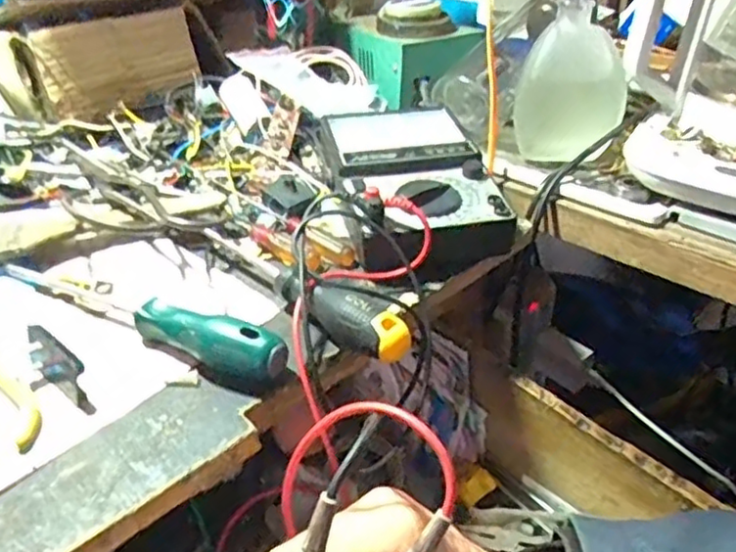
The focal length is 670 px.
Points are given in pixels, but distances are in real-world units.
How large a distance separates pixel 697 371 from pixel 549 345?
287 mm

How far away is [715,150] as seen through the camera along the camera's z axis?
0.496 meters

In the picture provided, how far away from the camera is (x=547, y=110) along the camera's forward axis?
1.937 feet

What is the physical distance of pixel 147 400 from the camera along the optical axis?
36.3cm

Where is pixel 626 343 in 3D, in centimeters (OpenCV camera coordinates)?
(32.4, 8.4, 82.1)

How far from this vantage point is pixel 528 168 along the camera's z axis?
54.4cm

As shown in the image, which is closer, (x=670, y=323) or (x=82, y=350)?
(x=82, y=350)

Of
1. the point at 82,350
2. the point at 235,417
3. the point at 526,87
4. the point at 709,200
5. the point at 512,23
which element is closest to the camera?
the point at 235,417

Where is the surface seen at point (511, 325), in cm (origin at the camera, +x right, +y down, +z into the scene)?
(12.8, 4.4, 59.0)

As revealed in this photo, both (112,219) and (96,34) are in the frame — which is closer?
(112,219)

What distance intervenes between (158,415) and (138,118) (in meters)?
0.323

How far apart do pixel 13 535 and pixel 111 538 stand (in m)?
0.039

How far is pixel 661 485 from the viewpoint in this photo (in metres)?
0.423

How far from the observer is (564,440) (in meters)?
0.466

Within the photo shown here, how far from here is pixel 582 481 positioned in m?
0.469

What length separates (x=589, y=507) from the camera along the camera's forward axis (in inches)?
18.65

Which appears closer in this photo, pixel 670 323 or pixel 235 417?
pixel 235 417

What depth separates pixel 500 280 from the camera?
57.5cm

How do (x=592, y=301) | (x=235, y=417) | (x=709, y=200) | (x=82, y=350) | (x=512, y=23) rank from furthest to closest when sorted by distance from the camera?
1. (x=592, y=301)
2. (x=512, y=23)
3. (x=709, y=200)
4. (x=82, y=350)
5. (x=235, y=417)

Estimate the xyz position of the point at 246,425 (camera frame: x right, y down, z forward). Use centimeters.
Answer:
(-6.1, 7.5, 34.5)

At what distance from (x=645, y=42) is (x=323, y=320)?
33.1 centimetres

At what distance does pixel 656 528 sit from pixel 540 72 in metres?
0.346

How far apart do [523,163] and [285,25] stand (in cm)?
26.9
